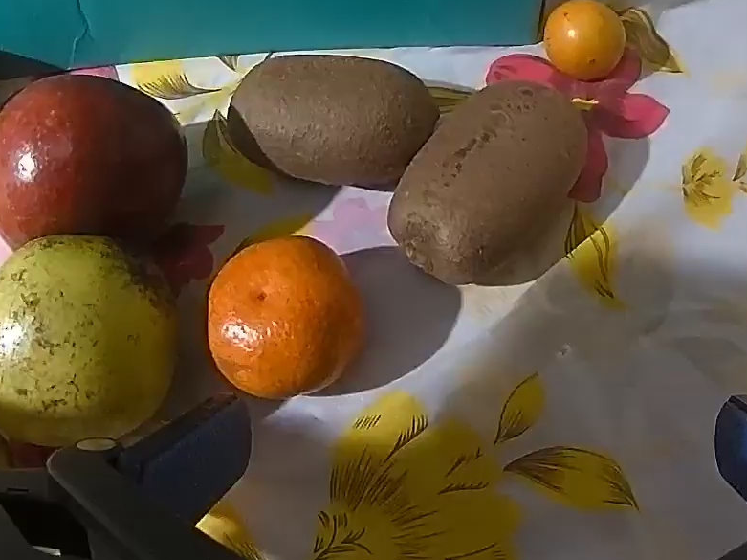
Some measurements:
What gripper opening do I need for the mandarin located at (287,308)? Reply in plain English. Side to side, the width of the mandarin located at (287,308) is about 42 millimetres.
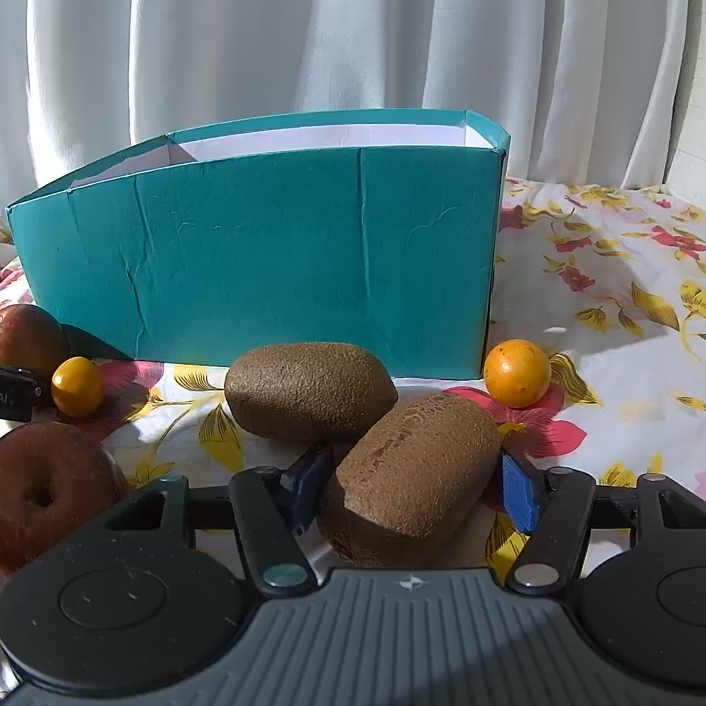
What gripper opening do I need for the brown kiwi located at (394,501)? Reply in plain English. Side to side, the width of the brown kiwi located at (394,501) is about 36 millimetres.
